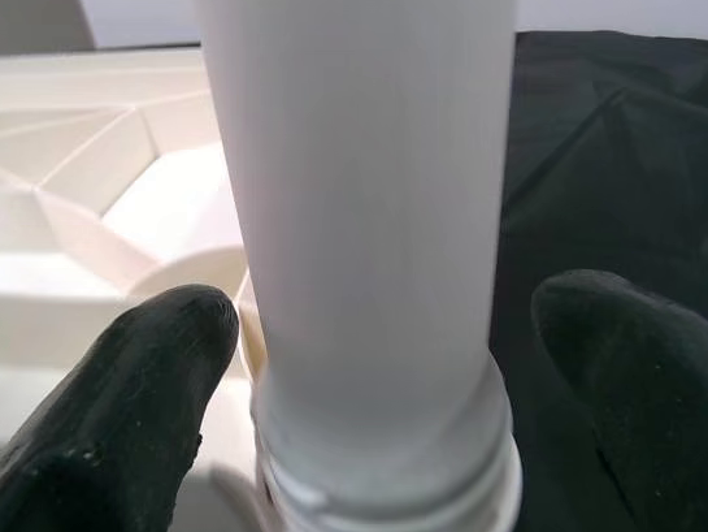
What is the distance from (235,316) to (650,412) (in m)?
0.06

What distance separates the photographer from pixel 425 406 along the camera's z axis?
2.92 inches

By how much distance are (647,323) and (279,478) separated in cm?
6.0

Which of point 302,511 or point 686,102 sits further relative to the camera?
point 686,102

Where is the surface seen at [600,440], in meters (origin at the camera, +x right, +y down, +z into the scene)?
(0.037, 0.026, 0.080)

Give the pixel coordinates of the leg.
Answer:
(364, 203)

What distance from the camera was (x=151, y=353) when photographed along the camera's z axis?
2.59 inches

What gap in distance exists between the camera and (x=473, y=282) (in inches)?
2.61

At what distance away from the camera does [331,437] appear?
0.08 meters

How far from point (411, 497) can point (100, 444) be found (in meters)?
0.04

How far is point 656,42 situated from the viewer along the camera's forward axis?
0.43 meters

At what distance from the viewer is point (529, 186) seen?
0.28 metres

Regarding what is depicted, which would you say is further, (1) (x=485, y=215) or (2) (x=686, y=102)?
(2) (x=686, y=102)

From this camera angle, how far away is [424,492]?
0.257ft

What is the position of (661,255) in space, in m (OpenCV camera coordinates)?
(0.131, -0.005, 0.225)

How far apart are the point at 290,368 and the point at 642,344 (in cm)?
4.9

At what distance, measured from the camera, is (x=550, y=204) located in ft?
0.86

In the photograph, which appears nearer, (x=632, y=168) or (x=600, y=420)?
(x=600, y=420)
